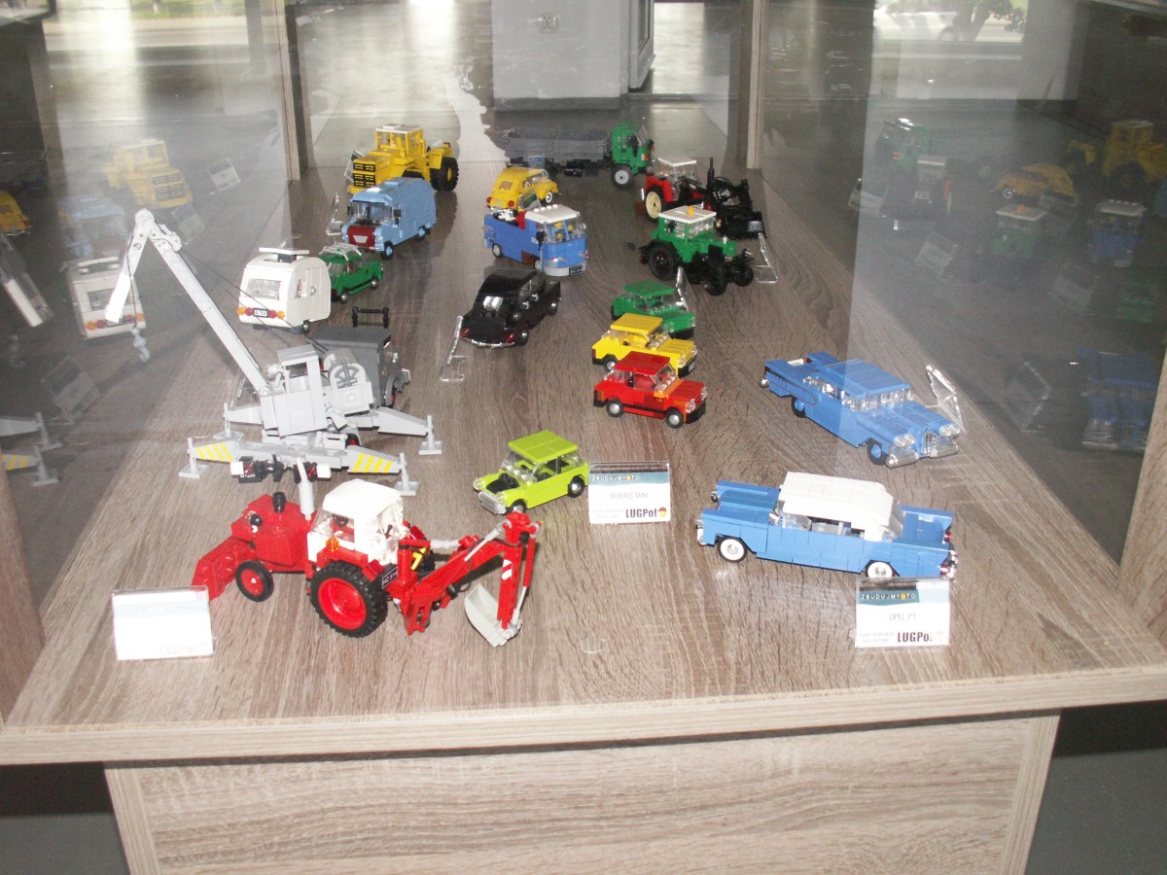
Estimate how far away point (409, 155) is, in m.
1.40
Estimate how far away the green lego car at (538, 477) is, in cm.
76.0
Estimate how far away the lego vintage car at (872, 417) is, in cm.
88.4
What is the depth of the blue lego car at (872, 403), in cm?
88.4
